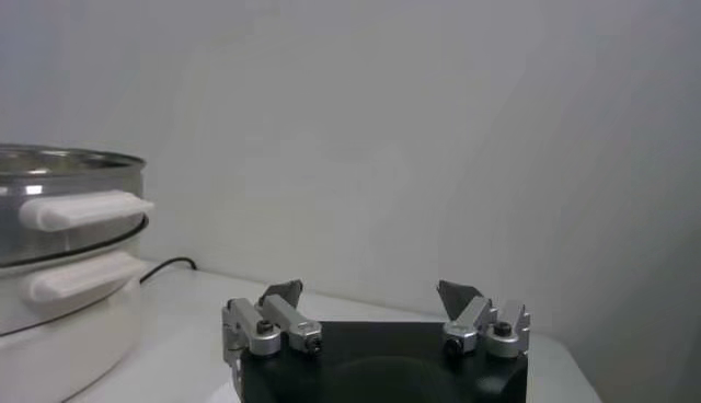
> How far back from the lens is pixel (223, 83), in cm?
61.4
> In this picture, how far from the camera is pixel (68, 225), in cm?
26.5
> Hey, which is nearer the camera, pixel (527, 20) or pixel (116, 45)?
pixel (527, 20)
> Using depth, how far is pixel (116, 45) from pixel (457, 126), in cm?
62.7
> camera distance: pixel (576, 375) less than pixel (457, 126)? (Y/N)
Y
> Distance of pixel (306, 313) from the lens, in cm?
54.5
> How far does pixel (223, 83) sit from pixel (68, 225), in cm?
41.4
